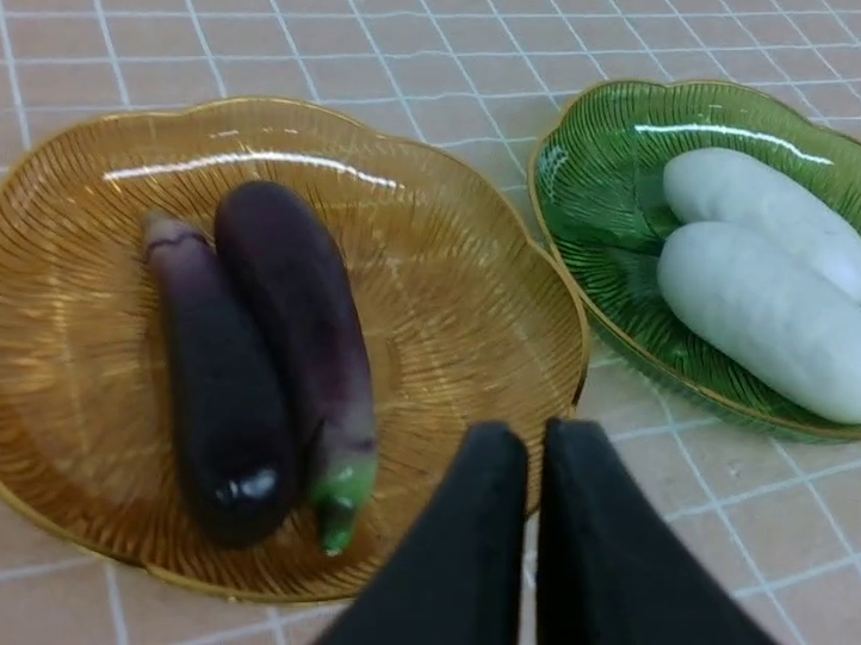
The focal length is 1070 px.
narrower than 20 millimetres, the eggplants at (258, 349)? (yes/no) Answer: No
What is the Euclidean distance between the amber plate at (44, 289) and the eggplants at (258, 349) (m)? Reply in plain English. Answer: Straight-line distance, the amber plate at (44, 289) to the eggplants at (258, 349): 0.094 metres.
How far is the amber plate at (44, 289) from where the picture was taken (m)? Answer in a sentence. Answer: The amber plate at (44, 289) sits 0.429 metres from the camera.
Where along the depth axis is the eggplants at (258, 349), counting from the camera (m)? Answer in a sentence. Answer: Along the camera's viewing axis, the eggplants at (258, 349) is 0.408 metres out.
